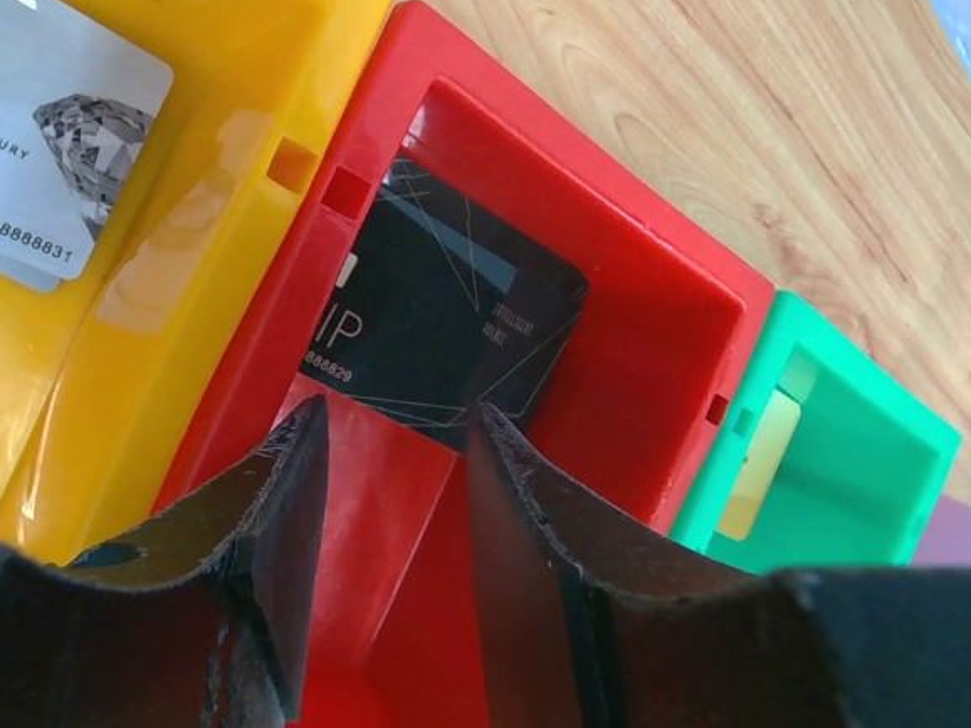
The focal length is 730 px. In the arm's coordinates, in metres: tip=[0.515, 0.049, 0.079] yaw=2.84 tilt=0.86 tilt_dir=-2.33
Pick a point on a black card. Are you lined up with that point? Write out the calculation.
Black card: at (440, 316)
Where the gripper would land if it went straight down: (340, 388)
Offset right in the picture ≈ 0.028 m
Offset up in the picture ≈ 0.016 m
Picture right, in the arm's axes = (cos(yaw), sin(yaw)) = (cos(2.84), sin(2.84)) = (-0.955, 0.297)
Picture up, in the arm's axes = (-sin(yaw), cos(yaw)) = (-0.297, -0.955)
Move = offset right × picture right + offset up × picture up = 0.028 × (-0.955, 0.297) + 0.016 × (-0.297, -0.955) = (-0.031, -0.007) m
Goal = tip + move = (0.515, 0.049) + (-0.031, -0.007) = (0.484, 0.042) m
Distance to move = √((-0.031)² + (-0.007)²) = 0.032 m
Lined up (within 0.02 m)? 0.032 ≥ 0.02, so no
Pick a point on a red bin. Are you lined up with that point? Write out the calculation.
Red bin: at (671, 343)
Where the gripper would land if it went straight down: (340, 388)
Offset right in the picture ≈ 0.080 m
Offset up in the picture ≈ 0.010 m
Picture right, in the arm's axes = (cos(yaw), sin(yaw)) = (cos(2.84), sin(2.84)) = (-0.955, 0.297)
Picture up, in the arm's axes = (-sin(yaw), cos(yaw)) = (-0.297, -0.955)
Move = offset right × picture right + offset up × picture up = 0.080 × (-0.955, 0.297) + 0.010 × (-0.297, -0.955) = (-0.079, 0.014) m
Goal = tip + move = (0.515, 0.049) + (-0.079, 0.014) = (0.436, 0.063) m
Distance to move = √((-0.079)² + 0.014²) = 0.080 m
Lined up (within 0.02 m)? 0.080 ≥ 0.02, so no
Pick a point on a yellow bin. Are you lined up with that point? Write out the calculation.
Yellow bin: at (200, 242)
Where the gripper would land if it went straight down: (340, 388)
Offset right in the picture ≈ -0.040 m
Offset up in the picture ≈ 0.036 m
Picture right, in the arm's axes = (cos(yaw), sin(yaw)) = (cos(2.84), sin(2.84)) = (-0.955, 0.297)
Picture up, in the arm's axes = (-sin(yaw), cos(yaw)) = (-0.297, -0.955)
Move = offset right × picture right + offset up × picture up = -0.040 × (-0.955, 0.297) + 0.036 × (-0.297, -0.955) = (0.028, -0.046) m
Goal = tip + move = (0.515, 0.049) + (0.028, -0.046) = (0.543, 0.003) m
Distance to move = √(0.028² + (-0.046)²) = 0.054 m
Lined up (within 0.02 m)? 0.054 ≥ 0.02, so no
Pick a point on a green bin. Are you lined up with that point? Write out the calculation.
Green bin: at (854, 459)
Where the gripper would land if it went straight down: (340, 388)
Offset right in the picture ≈ 0.187 m
Offset up in the picture ≈ -0.040 m
Picture right, in the arm's axes = (cos(yaw), sin(yaw)) = (cos(2.84), sin(2.84)) = (-0.955, 0.297)
Picture up, in the arm's axes = (-sin(yaw), cos(yaw)) = (-0.297, -0.955)
Move = offset right × picture right + offset up × picture up = 0.187 × (-0.955, 0.297) + (-0.040) × (-0.297, -0.955) = (-0.167, 0.094) m
Goal = tip + move = (0.515, 0.049) + (-0.167, 0.094) = (0.348, 0.143) m
Distance to move = √((-0.167)² + 0.094²) = 0.192 m
Lined up (within 0.02 m)? 0.192 ≥ 0.02, so no
